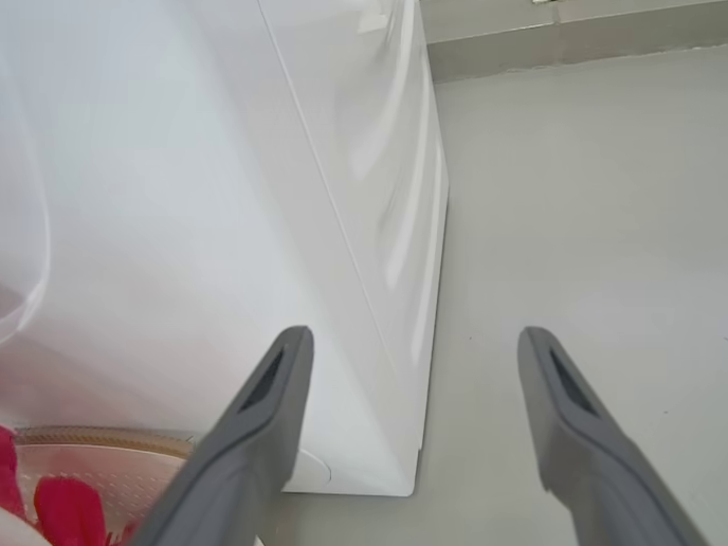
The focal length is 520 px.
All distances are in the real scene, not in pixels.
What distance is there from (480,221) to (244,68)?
50.1cm

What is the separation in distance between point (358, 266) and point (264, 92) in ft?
0.41

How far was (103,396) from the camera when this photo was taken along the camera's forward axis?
0.35 metres

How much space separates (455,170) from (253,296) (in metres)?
0.54

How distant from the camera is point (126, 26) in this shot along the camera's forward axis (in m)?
0.16

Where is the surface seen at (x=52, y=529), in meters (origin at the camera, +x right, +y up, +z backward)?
(-0.227, -0.187, -0.391)

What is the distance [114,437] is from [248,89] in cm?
28.9

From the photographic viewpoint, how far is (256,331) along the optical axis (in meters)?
0.27

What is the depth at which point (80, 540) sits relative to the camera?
388 millimetres

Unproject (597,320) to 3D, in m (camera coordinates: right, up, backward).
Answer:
(0.233, -0.047, -0.509)

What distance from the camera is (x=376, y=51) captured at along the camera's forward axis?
361mm

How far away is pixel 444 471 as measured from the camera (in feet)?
1.45

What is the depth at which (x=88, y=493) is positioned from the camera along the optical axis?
16.58 inches

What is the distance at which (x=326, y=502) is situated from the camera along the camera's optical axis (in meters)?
0.45

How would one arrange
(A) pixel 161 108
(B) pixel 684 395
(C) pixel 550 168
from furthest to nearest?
(C) pixel 550 168, (B) pixel 684 395, (A) pixel 161 108

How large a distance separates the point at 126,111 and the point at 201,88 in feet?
0.10

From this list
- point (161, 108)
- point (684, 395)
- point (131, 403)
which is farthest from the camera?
point (684, 395)

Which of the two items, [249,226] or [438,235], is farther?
[438,235]

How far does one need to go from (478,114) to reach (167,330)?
26.52 inches

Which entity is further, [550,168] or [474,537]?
[550,168]

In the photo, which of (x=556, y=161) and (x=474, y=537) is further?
(x=556, y=161)

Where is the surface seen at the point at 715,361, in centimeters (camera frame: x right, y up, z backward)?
(31.4, -8.0, -44.6)

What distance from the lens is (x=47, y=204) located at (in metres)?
0.23
